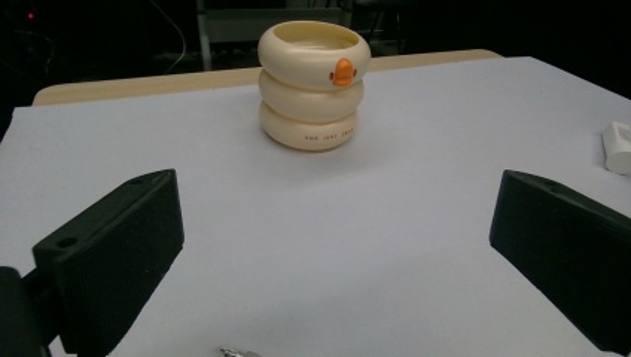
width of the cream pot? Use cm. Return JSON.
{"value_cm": 9.4}

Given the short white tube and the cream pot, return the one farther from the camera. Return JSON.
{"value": "short white tube"}

